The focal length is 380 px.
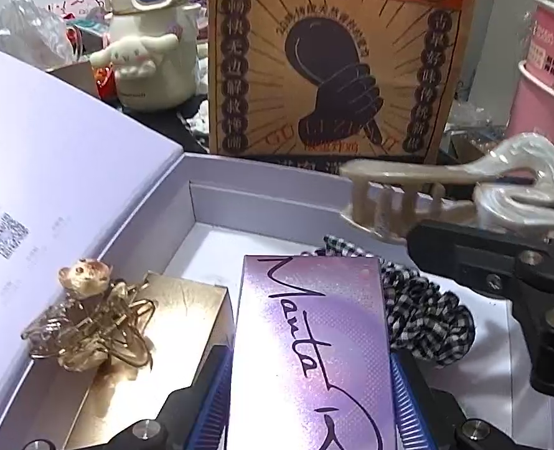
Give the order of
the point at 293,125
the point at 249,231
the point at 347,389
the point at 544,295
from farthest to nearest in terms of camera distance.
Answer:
the point at 249,231 → the point at 293,125 → the point at 347,389 → the point at 544,295

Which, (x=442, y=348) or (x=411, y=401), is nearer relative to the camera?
(x=411, y=401)

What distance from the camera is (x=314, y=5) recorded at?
178 millimetres

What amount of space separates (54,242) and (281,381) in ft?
0.406

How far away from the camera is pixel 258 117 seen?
0.219 metres

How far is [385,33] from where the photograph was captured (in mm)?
189

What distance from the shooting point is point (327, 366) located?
0.356 ft

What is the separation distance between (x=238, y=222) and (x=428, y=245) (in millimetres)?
152

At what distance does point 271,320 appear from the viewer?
0.393ft

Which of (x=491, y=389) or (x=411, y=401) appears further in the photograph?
(x=491, y=389)

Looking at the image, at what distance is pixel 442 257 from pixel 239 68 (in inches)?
5.82

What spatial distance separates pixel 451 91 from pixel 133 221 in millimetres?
201

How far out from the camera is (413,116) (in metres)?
0.220

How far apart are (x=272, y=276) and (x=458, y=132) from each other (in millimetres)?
1512

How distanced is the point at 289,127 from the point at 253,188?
0.140 ft

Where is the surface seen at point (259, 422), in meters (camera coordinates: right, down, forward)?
(-0.006, 0.055, 0.097)

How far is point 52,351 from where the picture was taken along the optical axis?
0.429 ft

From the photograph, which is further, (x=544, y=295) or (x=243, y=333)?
(x=243, y=333)

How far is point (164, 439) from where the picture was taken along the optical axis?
2.84 inches

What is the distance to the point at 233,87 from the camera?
206 mm

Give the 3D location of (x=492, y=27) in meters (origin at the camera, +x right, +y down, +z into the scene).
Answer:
(0.884, -0.866, 1.275)

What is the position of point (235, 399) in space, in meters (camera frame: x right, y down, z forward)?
(-0.013, 0.050, 0.102)

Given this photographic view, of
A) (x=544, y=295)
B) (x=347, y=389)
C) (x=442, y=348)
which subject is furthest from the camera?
(x=442, y=348)
